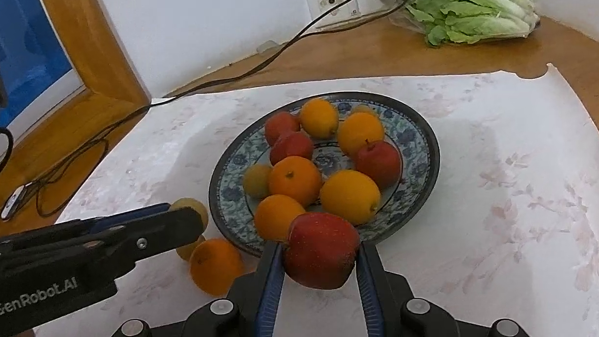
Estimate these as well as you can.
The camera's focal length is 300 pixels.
width (the red apple at x=320, y=253) = 2.7 cm
farthest of the blue-patterned plate and the red apple at x=320, y=253 = the blue-patterned plate
the orange at x=216, y=262 distance to camera = 16.3 cm
